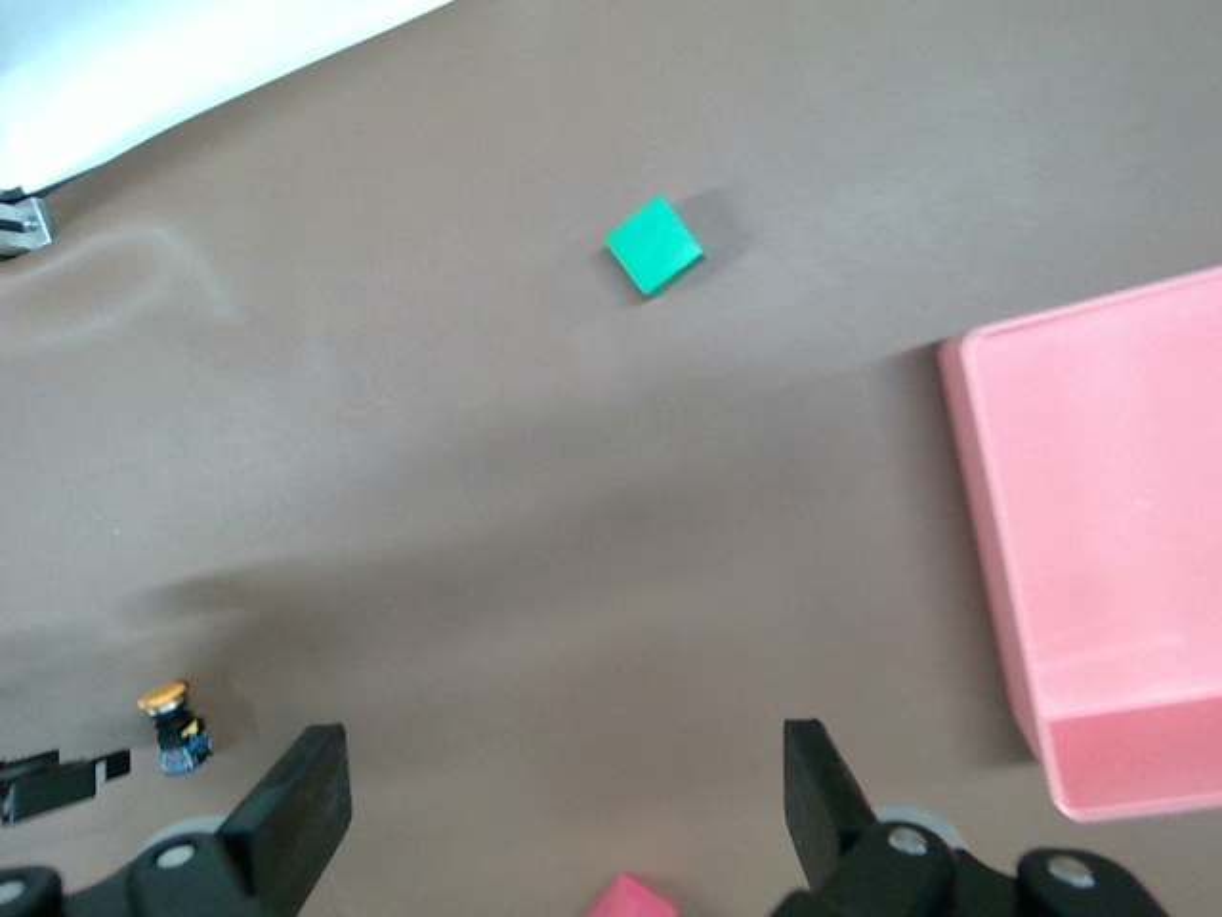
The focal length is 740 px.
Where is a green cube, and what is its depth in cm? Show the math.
Pixel: (652, 243)
Opposite edges: (632, 217), (677, 276)
Size in pixels = √((677 − 632)² + (276 − 217)²) = 74 px
Physical size ≈ 5.0 cm
Distance = focal length × physical size ÷ size in pixels = 740 × 5.0 ÷ 74 = 50.0 cm
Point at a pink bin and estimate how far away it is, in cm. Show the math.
Pixel: (1089, 402)
Opposite edges: (1081, 304), (1081, 818)
Size in pixels = 818 − 304 = 514 px
Physical size ≈ 33.7 cm
Distance = focal length × physical size ÷ size in pixels = 740 × 33.7 ÷ 514 = 48.5 cm
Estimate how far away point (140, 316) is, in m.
0.63
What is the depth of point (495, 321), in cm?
57.6
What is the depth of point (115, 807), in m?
0.73
